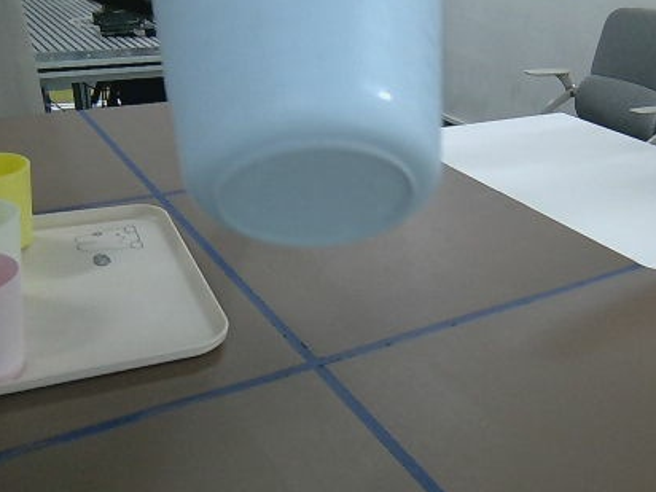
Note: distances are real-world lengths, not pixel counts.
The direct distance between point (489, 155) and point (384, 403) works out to 38.0 inches.
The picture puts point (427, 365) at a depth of 23.6 inches.
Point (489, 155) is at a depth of 56.2 inches.
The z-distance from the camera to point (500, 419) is 21.1 inches.
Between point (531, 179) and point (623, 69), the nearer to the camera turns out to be point (531, 179).
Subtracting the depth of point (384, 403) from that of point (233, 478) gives -2.9 inches.
